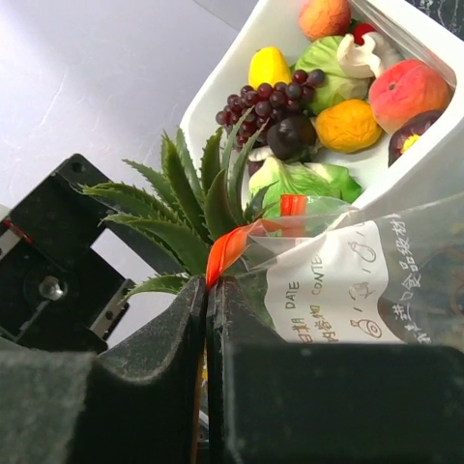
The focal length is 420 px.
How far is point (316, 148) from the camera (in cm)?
56.1
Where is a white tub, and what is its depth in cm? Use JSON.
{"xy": [463, 157], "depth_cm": 30.7}
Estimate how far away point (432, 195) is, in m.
0.323
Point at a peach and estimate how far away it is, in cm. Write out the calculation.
Pixel: (324, 21)
Edges: (299, 20), (350, 20)
Apparent size = 350 - 299 = 51 px
Actual size: about 6.7 cm
Depth = focal length * actual size / apparent size = 420 * 6.7 / 51 = 55.2 cm
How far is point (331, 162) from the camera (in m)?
0.556
